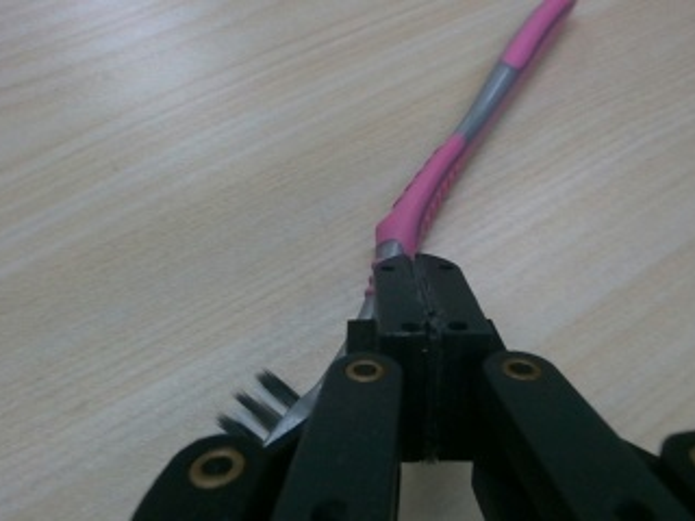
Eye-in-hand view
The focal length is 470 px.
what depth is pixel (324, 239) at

12.5 cm.

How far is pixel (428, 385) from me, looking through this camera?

7.6 cm.

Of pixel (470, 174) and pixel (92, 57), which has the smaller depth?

Pixel (470, 174).

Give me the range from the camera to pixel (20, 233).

13.1 cm.

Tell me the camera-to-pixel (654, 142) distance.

13.3 cm.

